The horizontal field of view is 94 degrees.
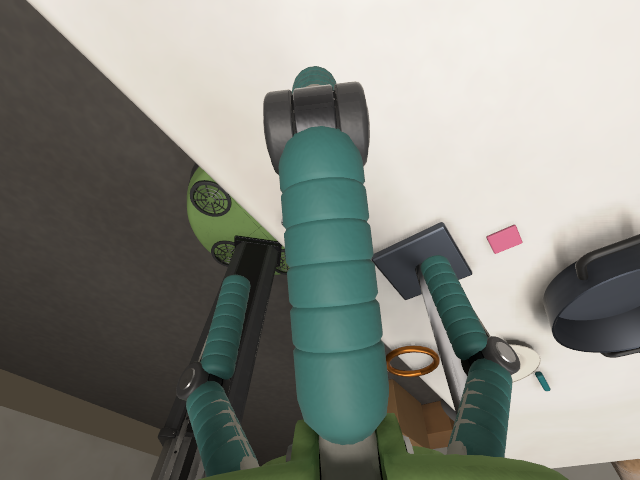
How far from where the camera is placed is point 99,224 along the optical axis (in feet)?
4.57

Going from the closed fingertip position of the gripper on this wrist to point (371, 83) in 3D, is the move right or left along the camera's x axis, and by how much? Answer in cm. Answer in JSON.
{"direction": "right", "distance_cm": 4.2}

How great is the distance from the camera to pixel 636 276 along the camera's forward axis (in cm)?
39.2

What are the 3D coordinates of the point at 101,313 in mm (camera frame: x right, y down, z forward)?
(-1357, 456, 1845)

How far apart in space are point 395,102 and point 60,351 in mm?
2888

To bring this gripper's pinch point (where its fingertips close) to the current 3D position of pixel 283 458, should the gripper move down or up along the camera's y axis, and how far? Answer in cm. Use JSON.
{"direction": "down", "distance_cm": 4.7}

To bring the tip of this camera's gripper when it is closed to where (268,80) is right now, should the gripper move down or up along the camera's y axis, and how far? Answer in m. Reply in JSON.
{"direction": "up", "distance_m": 0.138}

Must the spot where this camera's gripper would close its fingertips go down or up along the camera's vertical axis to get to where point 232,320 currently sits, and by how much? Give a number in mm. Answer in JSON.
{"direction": "down", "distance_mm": 40}

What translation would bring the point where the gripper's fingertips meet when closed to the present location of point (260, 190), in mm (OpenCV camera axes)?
(-72, -51, 206)

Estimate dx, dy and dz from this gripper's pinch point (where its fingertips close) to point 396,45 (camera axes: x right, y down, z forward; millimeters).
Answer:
(59, -156, 113)

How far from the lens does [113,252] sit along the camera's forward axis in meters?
1.50

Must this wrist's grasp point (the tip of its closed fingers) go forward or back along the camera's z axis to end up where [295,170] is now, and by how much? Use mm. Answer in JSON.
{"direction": "back", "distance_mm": 90}

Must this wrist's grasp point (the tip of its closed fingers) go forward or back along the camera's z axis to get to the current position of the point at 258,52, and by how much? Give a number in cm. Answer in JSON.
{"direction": "forward", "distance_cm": 12.0}

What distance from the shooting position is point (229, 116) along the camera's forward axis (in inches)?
11.34

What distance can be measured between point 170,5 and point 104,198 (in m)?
1.34

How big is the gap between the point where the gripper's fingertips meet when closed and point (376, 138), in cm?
19.6

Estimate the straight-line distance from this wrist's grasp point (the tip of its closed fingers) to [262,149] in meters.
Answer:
0.21

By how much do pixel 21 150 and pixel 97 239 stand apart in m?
0.46

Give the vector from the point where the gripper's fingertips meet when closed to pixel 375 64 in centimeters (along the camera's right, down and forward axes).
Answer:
(4.3, -14.6, 12.2)

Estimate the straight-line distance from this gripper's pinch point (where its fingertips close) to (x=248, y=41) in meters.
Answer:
0.21
